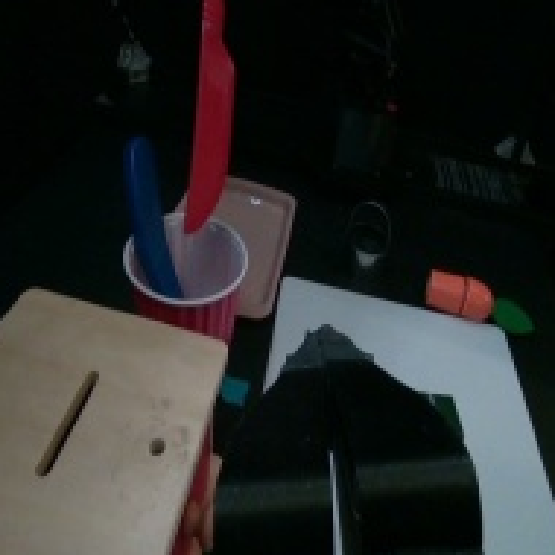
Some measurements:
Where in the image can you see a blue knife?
(147, 197)
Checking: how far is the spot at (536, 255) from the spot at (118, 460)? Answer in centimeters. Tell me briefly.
About 65.5 cm apart.
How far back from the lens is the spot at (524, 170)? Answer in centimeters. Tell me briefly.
About 85.2 cm from the camera.
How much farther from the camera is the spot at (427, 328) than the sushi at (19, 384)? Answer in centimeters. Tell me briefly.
I don't see any sushi in this image.
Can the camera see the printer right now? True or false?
False.
